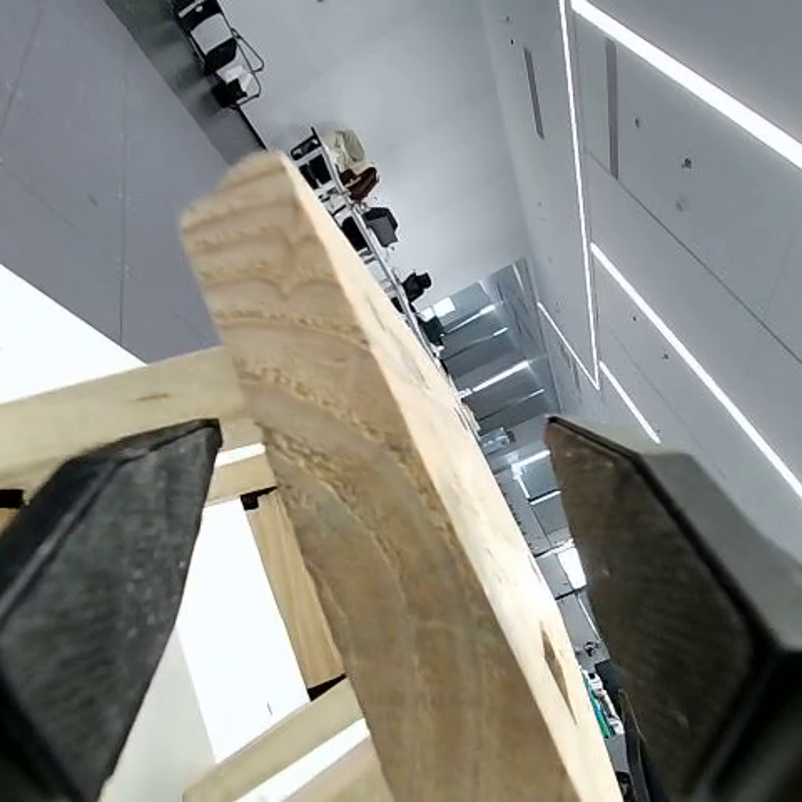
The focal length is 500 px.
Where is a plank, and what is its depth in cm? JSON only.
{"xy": [299, 730], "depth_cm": 25.6}
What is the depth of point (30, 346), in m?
0.304
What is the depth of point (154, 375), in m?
0.127
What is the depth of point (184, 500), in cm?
8.7
